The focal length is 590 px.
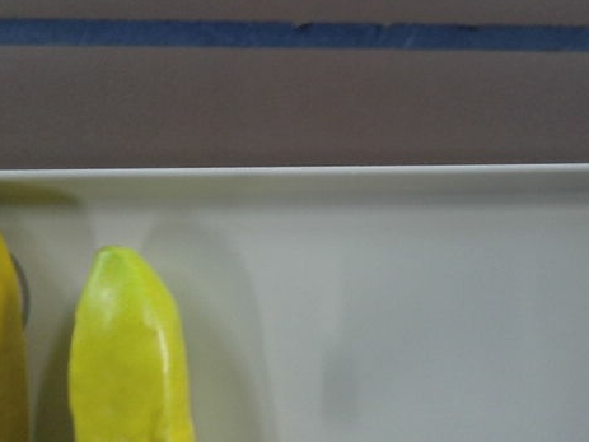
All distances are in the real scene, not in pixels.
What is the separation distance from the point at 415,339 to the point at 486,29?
11.7cm

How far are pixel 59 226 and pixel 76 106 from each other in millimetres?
42

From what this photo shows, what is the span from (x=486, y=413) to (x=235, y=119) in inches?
5.30

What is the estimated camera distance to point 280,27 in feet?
0.707

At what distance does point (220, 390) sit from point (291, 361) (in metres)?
0.026

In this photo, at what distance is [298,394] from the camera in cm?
20.1

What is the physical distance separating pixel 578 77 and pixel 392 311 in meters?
0.112

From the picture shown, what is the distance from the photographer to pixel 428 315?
0.204 m

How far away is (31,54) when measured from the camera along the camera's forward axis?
0.697 feet

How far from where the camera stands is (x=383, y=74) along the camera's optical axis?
214 mm

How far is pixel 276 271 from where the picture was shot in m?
0.205

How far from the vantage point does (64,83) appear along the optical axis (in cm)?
21.2

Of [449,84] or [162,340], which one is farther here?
[449,84]

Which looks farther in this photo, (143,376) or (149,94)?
(149,94)

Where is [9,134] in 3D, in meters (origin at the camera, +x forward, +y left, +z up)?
(0.209, 0.099, 0.030)

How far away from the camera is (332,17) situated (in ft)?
0.709

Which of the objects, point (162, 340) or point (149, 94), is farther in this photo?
point (149, 94)

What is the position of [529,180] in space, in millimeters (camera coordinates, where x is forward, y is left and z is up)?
(205, -83, 14)

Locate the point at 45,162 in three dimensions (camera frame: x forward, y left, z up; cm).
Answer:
(20.8, 8.6, 2.0)

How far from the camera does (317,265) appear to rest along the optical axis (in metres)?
0.205
